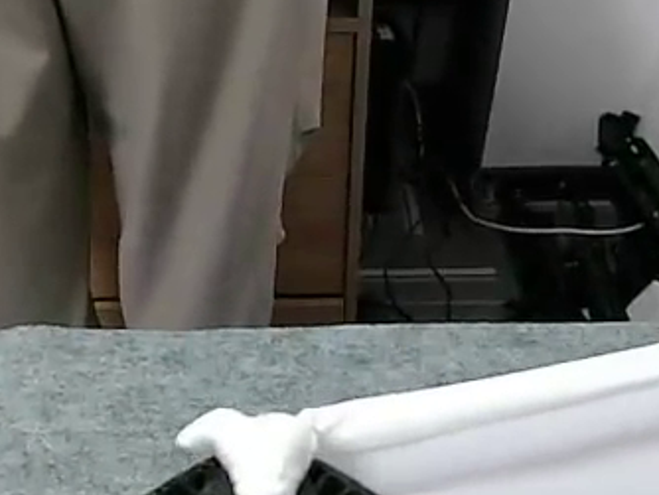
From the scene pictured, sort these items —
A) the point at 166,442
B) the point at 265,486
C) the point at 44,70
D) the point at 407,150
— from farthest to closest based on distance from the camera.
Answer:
the point at 407,150 → the point at 44,70 → the point at 166,442 → the point at 265,486

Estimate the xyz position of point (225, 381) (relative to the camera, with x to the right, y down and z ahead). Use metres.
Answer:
(-0.046, 0.059, 0.393)

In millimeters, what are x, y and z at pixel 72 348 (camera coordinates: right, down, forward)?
(-121, 47, 416)

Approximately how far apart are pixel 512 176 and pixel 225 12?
1021mm

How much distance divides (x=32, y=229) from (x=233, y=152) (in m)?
0.192

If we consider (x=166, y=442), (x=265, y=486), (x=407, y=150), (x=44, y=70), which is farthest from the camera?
(x=407, y=150)

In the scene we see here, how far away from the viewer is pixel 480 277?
1457mm

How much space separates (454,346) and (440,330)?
0.012 metres

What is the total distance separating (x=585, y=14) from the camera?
4.891 ft

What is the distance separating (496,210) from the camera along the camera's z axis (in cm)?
158.0

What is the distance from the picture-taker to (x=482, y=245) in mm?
1524

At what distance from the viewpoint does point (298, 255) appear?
111.4 cm

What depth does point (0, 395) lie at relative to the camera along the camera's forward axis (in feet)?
1.295

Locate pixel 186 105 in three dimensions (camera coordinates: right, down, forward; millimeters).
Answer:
(-109, -108, 690)

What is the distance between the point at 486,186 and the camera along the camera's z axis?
5.315ft

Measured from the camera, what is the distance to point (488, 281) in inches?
56.96

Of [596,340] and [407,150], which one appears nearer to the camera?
[596,340]

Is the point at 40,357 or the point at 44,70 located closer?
the point at 40,357

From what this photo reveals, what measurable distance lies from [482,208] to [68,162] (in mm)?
969

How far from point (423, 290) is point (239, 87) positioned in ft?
2.638

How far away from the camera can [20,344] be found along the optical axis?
420mm

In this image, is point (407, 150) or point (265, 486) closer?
point (265, 486)

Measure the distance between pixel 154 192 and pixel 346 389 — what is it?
39.2 cm
